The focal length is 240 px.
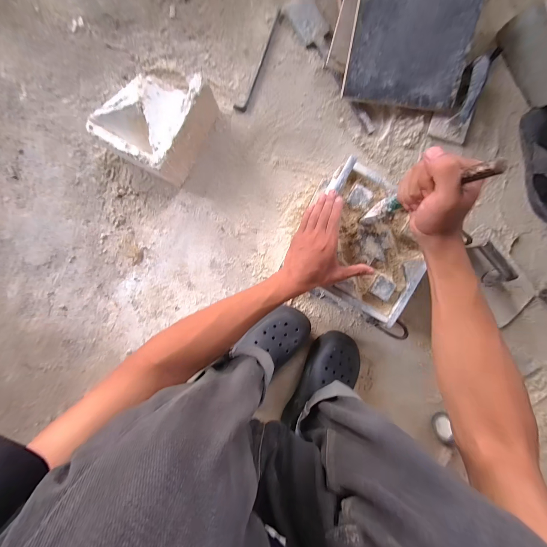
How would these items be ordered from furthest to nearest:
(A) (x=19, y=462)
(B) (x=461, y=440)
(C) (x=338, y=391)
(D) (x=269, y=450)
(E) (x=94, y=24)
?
(E) (x=94, y=24) → (C) (x=338, y=391) → (D) (x=269, y=450) → (B) (x=461, y=440) → (A) (x=19, y=462)

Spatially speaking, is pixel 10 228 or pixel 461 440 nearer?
pixel 461 440

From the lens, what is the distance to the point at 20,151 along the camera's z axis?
1.806 feet

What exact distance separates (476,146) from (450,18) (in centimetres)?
25.7

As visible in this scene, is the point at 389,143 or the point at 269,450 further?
the point at 389,143

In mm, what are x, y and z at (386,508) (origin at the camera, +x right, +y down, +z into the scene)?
(81, 168, 171)

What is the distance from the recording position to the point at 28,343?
1.826 ft

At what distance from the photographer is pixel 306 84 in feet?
1.77

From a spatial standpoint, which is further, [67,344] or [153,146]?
[67,344]

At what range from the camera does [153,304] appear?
559mm

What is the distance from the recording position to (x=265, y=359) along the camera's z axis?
366 mm

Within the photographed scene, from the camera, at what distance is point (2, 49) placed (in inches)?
21.27

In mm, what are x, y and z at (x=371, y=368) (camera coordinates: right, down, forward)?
(241, 235, 589)

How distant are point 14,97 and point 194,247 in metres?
0.53

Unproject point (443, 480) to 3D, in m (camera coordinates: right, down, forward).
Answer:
(0.127, 0.155, 0.179)

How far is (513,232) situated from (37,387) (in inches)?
47.18

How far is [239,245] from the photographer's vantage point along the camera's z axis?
1.836 ft

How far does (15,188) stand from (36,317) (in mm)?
308

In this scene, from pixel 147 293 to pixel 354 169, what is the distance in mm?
516

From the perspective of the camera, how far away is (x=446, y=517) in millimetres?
150

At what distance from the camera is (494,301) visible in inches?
23.03

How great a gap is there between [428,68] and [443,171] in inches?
18.36

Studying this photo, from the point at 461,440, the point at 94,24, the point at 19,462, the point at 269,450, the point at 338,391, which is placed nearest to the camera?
the point at 19,462
